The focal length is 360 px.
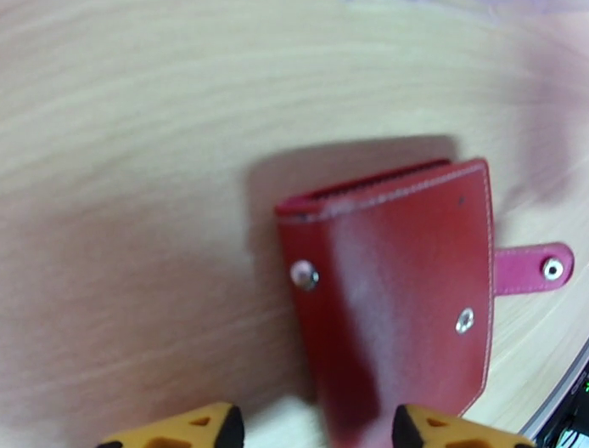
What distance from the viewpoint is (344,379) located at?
0.09 m

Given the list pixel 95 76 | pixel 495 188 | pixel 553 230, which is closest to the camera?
pixel 95 76

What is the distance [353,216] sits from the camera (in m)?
0.08

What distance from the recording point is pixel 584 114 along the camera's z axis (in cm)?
19.5

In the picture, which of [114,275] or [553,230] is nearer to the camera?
[114,275]

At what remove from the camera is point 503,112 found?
13.4 cm

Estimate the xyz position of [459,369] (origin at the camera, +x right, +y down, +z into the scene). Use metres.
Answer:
(0.061, 0.054, 0.114)

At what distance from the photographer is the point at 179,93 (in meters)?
0.08

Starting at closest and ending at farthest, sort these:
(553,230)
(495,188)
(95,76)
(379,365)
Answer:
(95,76) → (379,365) → (495,188) → (553,230)

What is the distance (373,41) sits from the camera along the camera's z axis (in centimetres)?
9.9

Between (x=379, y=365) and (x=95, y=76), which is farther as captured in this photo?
(x=379, y=365)

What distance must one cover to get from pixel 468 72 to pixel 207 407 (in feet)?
0.49

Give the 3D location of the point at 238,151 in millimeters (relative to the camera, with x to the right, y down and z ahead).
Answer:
(-14, -18, 85)

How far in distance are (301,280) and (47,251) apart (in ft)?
0.20

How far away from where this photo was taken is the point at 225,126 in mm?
83

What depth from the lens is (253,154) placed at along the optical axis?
8.7 cm

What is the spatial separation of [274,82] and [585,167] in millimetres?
252

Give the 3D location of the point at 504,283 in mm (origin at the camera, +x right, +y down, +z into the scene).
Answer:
(88, 24, 129)

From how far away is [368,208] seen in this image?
3.27 inches

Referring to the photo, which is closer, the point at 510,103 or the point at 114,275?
the point at 114,275

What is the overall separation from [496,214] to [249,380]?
0.395 ft

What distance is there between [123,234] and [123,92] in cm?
3.3

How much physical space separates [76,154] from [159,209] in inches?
0.96
